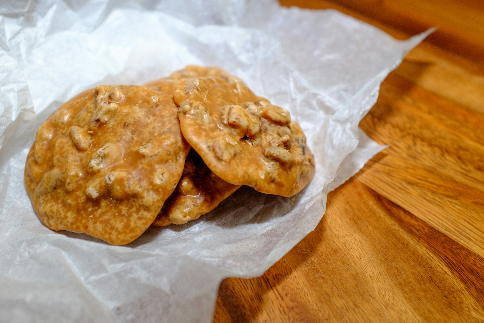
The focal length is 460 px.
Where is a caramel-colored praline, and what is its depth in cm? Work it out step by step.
Pixel: (107, 162)
Endpoints: (41, 220), (172, 101)
Size in the image = √((172 − 41)² + (220 − 101)²) = 177 px
Physical size ≈ 7.5 cm
Depth = focal length × physical size / size in the image = 460 × 7.5 / 177 = 19.5 cm
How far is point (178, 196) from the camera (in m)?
0.201
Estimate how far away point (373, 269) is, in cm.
19.6
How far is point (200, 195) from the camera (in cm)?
20.2
